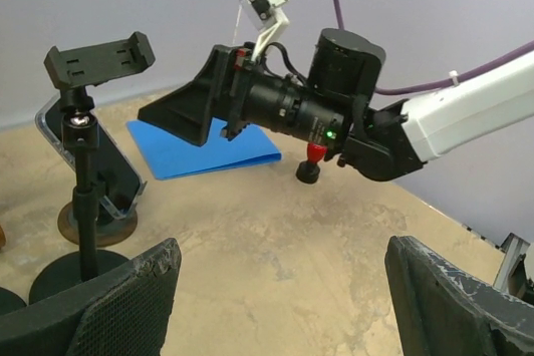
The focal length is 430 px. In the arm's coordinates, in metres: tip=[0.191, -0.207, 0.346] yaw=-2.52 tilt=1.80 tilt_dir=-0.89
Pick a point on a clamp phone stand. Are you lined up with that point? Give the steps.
Clamp phone stand: at (93, 64)
Where the gripper would land if lowered vertically: below the picture
Error right in the picture ≈ -0.148 m
Error up in the picture ≈ 0.206 m
Picture right, in the arm's axes = (cos(yaw), sin(yaw)) = (cos(-2.52), sin(-2.52)) = (-0.813, -0.582)
Picture up, in the arm's axes = (-sin(yaw), cos(yaw)) = (0.582, -0.813)
Move = error right * picture right + error up * picture up = -0.148 * (-0.813, -0.582) + 0.206 * (0.582, -0.813) = (0.240, -0.081) m
Target = tip + move = (0.191, -0.207) + (0.240, -0.081) = (0.431, -0.288) m
Length of the move = sqrt(0.240^2 + (-0.081)^2) = 0.253 m
Lined up (within 0.02 m)? 0.253 >= 0.02, so no
